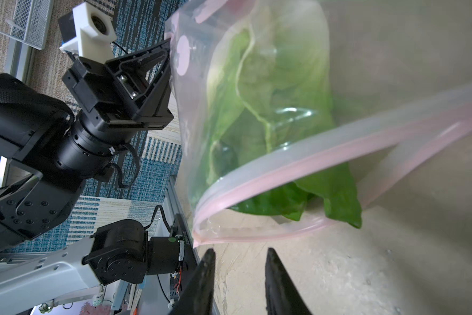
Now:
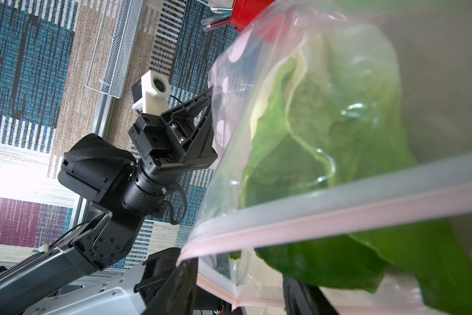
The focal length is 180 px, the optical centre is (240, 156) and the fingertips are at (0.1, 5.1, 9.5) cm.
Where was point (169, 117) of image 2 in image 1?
[117, 66]
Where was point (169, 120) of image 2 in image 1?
[116, 70]
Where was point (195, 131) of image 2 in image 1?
[150, 86]
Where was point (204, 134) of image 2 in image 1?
[160, 92]
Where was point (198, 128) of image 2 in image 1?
[153, 83]
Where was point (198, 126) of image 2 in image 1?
[154, 81]
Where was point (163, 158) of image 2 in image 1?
[111, 113]
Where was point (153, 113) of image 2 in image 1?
[94, 59]
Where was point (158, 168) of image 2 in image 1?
[107, 123]
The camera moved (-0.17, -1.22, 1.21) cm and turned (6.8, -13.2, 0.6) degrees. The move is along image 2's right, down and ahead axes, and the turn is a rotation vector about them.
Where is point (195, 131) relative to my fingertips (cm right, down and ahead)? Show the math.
Same point in image 1: (150, 86)
Lens distortion: small, but non-square pixels can throw off triangulation
Depth by eye ≈ 21.5 cm
Right of the camera ≈ -5.4 cm
Down from the camera ≈ -2.8 cm
Offset = (right, down, depth) - fingertips = (-5.4, -2.8, 21.5) - (0.1, 5.1, 9.5) = (-5.5, -7.9, 12.0) cm
Between the fingers? no
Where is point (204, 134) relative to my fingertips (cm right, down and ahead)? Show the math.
Same point in image 1: (160, 92)
Lens distortion: small, but non-square pixels can throw off triangulation
Depth by eye ≈ 21.9 cm
Right of the camera ≈ -4.4 cm
Down from the camera ≈ -2.4 cm
Offset = (right, down, depth) - fingertips = (-4.4, -2.4, 21.9) - (0.1, 5.1, 9.5) = (-4.5, -7.5, 12.4) cm
Between the fingers? no
